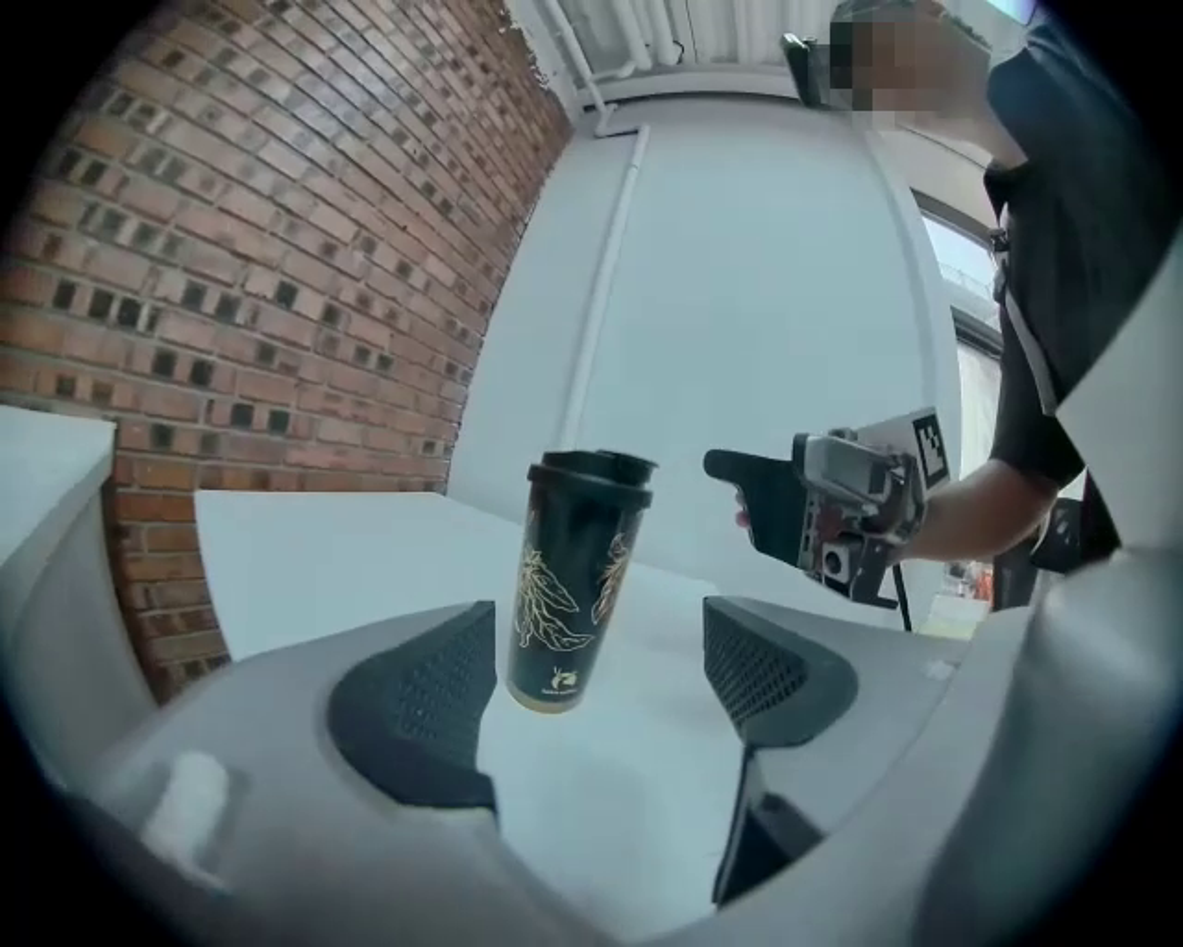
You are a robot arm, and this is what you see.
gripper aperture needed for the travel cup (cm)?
6.5 centimetres
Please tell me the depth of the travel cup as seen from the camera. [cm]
15.9 centimetres
